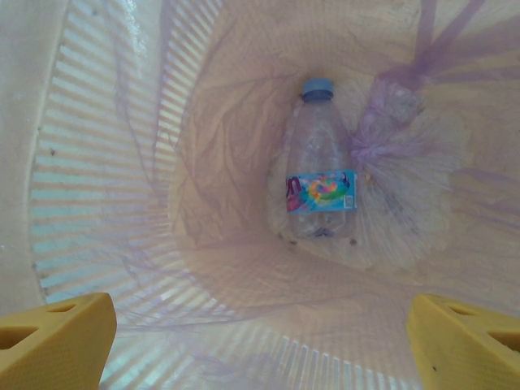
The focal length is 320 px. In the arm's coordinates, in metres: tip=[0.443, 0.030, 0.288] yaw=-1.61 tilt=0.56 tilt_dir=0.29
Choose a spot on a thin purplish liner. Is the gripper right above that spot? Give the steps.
Thin purplish liner: at (405, 114)
Going straight down, the gripper lands at: (310, 237)
Offset right in the image ≈ 0.103 m
Offset up in the image ≈ 0.133 m
Image right, in the arm's axes = (cos(yaw), sin(yaw)) = (cos(-1.61), sin(-1.61)) = (-0.039, -0.999)
Image up, in the arm's axes = (-sin(yaw), cos(yaw)) = (0.999, -0.039)
Move = offset right * image right + offset up * image up = 0.103 * (-0.039, -0.999) + 0.133 * (0.999, -0.039) = (0.129, -0.108) m
Goal = tip + move = (0.443, 0.030) + (0.129, -0.108) = (0.572, -0.078) m
Distance to move = sqrt(0.129^2 + (-0.108)^2) = 0.168 m
Lined up (within 0.02 m)? 0.168 >= 0.02, so no
